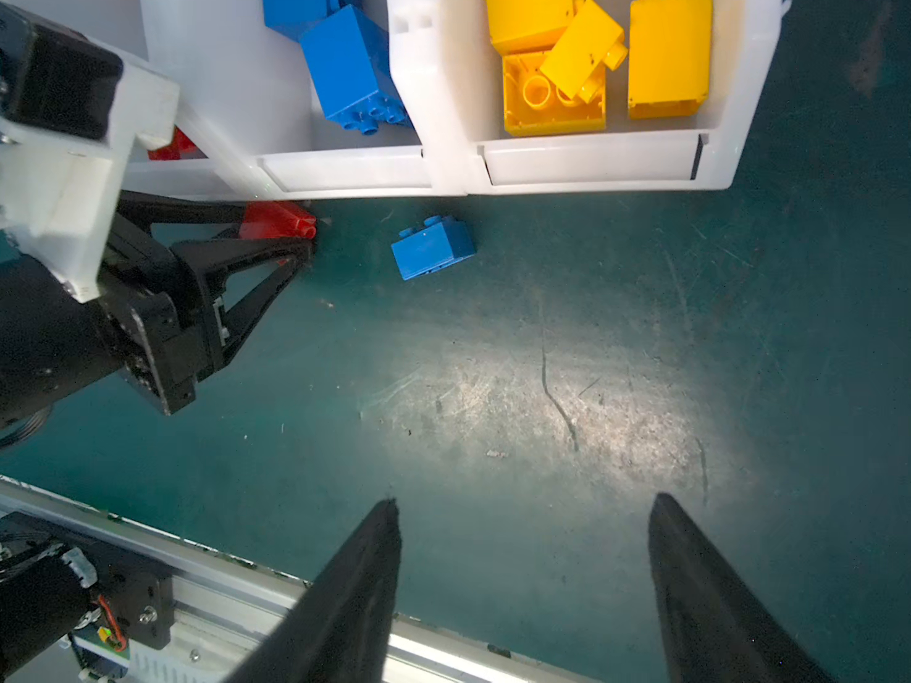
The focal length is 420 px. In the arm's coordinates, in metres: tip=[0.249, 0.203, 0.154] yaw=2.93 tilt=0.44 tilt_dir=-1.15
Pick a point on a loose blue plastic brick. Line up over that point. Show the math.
Loose blue plastic brick: pixel (432, 247)
Where the gripper would land: (578, 357)
Gap right in the image: about -0.073 m
Gap up in the image: about 0.058 m
Image right, in the arm's axes = (cos(yaw), sin(yaw)) = (cos(2.93), sin(2.93)) = (-0.978, 0.210)
Image up, in the arm's axes = (-sin(yaw), cos(yaw)) = (-0.210, -0.978)
Move = gap right * image right + gap up * image up = -0.073 * (-0.978, 0.210) + 0.058 * (-0.210, -0.978) = (0.059, -0.072) m
New position = tip + move = (0.249, 0.203) + (0.059, -0.072) = (0.308, 0.131) m
Distance to move = sqrt(0.059^2 + (-0.072)^2) = 0.093 m
Lined up to begin with (within 0.02 m)? 0.093 >= 0.02, so no
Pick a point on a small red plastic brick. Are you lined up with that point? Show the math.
Small red plastic brick: pixel (276, 220)
Where the gripper would land: (578, 357)
Gap right in the image: about -0.181 m
Gap up in the image: about 0.073 m
Image right, in the arm's axes = (cos(yaw), sin(yaw)) = (cos(2.93), sin(2.93)) = (-0.978, 0.210)
Image up, in the arm's axes = (-sin(yaw), cos(yaw)) = (-0.210, -0.978)
Move = gap right * image right + gap up * image up = -0.181 * (-0.978, 0.210) + 0.073 * (-0.210, -0.978) = (0.162, -0.109) m
New position = tip + move = (0.249, 0.203) + (0.162, -0.109) = (0.411, 0.094) m
Distance to move = sqrt(0.162^2 + (-0.109)^2) = 0.195 m
Lined up (within 0.02 m)? 0.195 >= 0.02, so no
